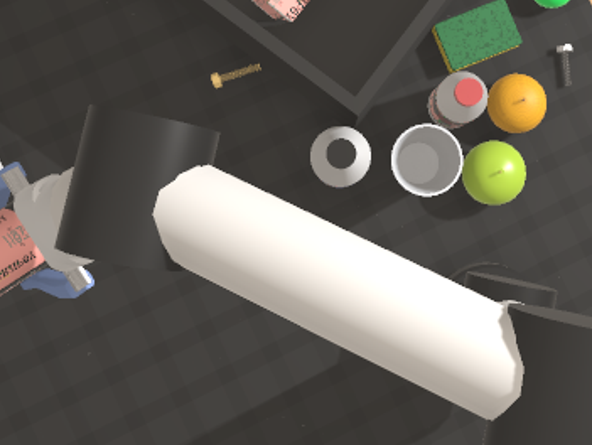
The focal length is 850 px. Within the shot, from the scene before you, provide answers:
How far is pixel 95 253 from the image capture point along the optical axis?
65.5 cm

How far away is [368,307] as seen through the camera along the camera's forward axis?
0.618 metres

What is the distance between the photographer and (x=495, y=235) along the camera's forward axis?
40.82 inches

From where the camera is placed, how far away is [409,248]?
3.419 feet

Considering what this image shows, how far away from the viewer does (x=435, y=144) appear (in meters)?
1.005

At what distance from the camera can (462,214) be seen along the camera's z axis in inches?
40.86

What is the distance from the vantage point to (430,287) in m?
0.623

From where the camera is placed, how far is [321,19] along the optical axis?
1.035 meters
